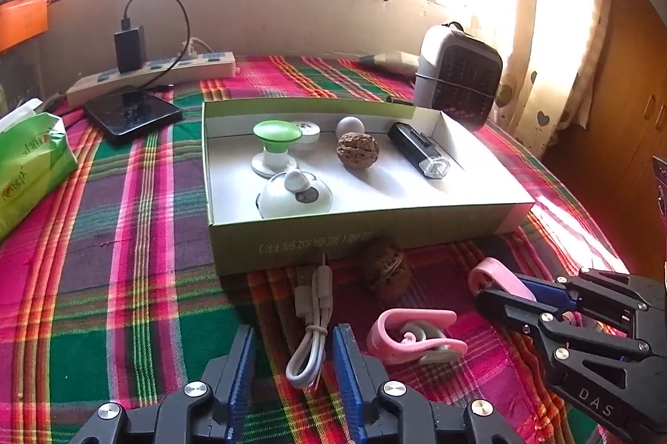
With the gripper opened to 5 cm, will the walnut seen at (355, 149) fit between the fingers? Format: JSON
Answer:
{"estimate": true}
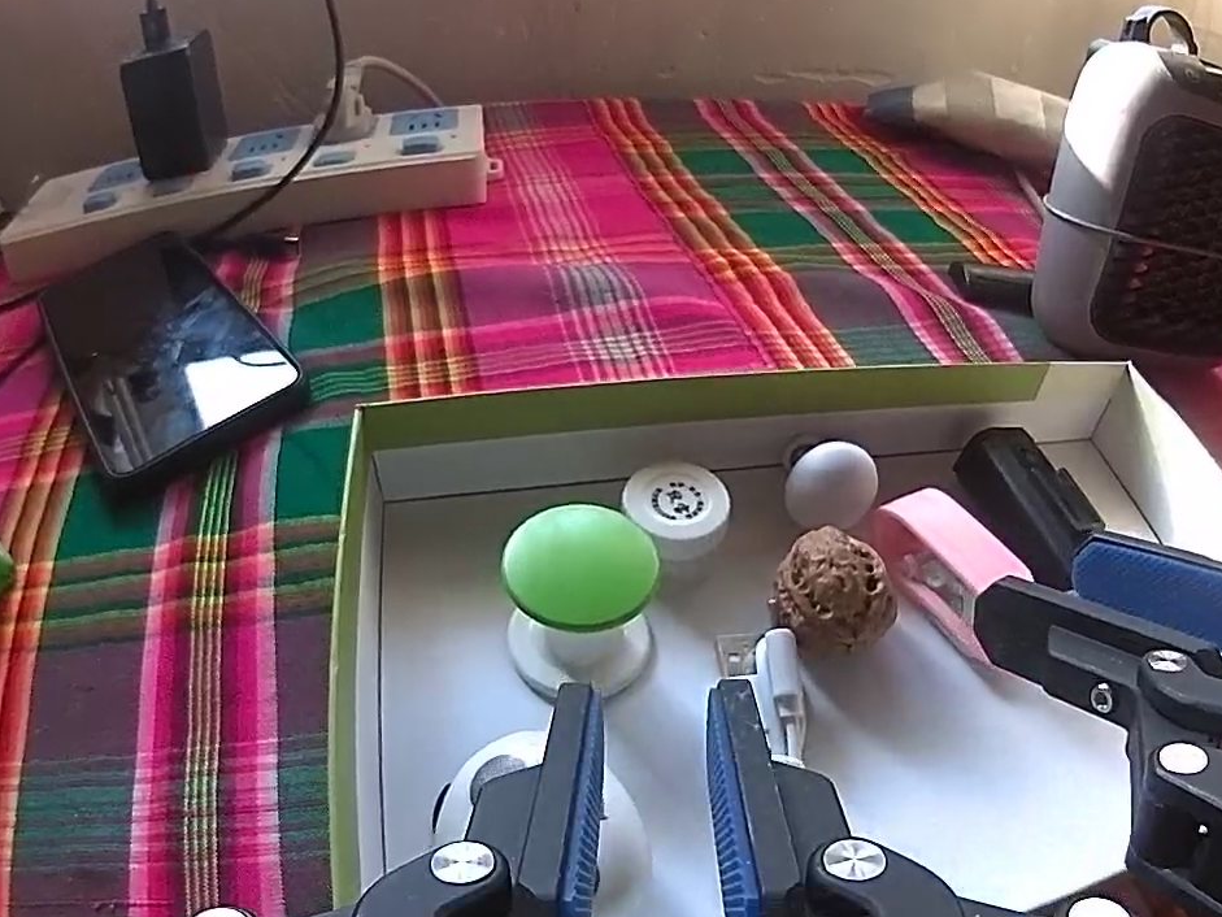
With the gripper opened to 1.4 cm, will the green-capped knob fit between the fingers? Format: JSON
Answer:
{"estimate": false}
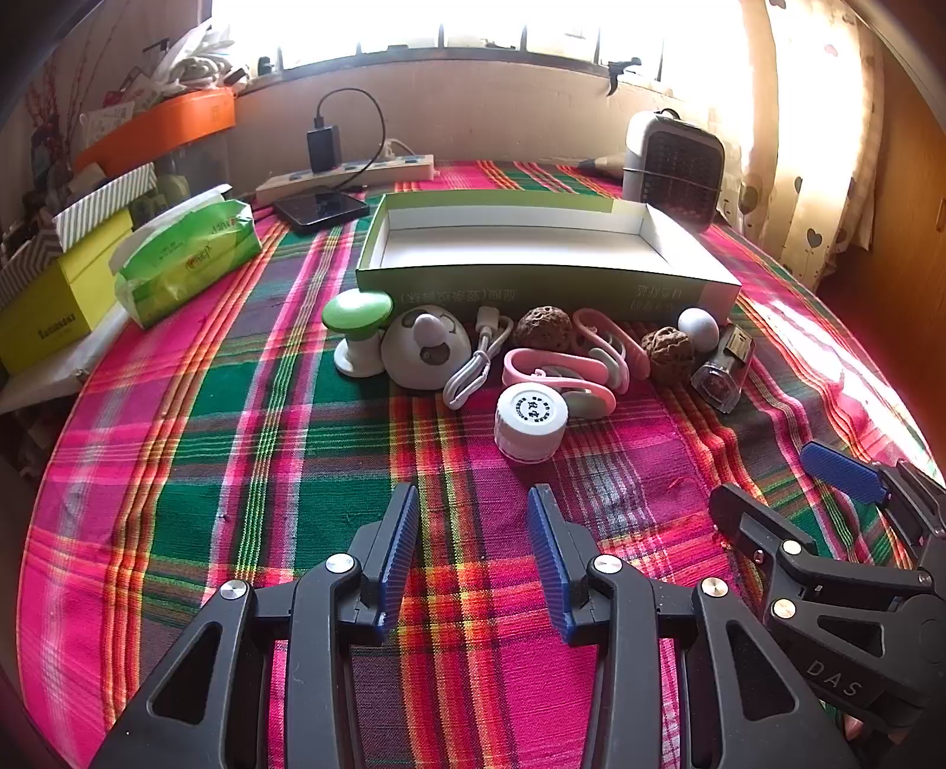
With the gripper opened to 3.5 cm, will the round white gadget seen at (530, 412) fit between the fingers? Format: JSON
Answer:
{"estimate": true}
